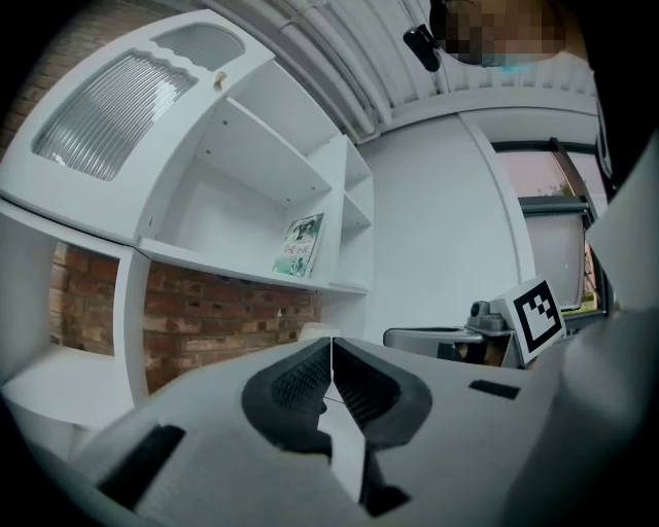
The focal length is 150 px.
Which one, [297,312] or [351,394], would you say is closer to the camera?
[351,394]

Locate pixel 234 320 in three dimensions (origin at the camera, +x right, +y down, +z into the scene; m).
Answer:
(-0.334, 0.204, 0.477)

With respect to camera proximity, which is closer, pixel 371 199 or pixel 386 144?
pixel 371 199

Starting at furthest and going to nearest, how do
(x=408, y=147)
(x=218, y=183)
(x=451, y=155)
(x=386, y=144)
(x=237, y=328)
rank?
(x=386, y=144)
(x=408, y=147)
(x=451, y=155)
(x=237, y=328)
(x=218, y=183)

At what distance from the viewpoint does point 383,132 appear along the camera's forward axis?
3.932 ft

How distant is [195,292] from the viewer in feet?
1.256

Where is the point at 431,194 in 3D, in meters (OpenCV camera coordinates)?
(0.649, -0.436, 0.837)

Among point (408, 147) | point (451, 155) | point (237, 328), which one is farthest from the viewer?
point (408, 147)

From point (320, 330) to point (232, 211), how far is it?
1.640ft

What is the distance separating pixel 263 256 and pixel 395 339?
493 millimetres

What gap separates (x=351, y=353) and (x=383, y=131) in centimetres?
171.8

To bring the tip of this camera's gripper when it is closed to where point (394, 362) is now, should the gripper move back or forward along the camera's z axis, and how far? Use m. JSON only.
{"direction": "back", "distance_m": 0.041}

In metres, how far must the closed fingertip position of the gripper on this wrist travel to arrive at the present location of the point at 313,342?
0.022

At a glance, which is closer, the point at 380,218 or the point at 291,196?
the point at 291,196

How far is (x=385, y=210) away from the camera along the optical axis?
100.7cm

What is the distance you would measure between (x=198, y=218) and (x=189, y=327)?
0.327 meters

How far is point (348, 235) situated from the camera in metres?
0.748

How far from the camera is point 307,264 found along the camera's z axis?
39.5 cm

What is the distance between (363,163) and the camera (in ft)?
2.239

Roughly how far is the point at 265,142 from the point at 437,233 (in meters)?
0.910

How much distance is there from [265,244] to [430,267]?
0.819 m

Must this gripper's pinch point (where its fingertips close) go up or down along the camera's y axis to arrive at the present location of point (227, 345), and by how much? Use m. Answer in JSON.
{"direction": "down", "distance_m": 0.234}

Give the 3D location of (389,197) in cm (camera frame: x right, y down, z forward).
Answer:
(42.3, -46.3, 101.0)

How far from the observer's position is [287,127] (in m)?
0.511

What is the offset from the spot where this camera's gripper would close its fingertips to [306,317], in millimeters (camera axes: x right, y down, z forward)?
(-126, 226, 650)

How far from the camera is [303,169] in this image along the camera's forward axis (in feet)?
1.310

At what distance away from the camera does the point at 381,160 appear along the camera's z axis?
1132mm
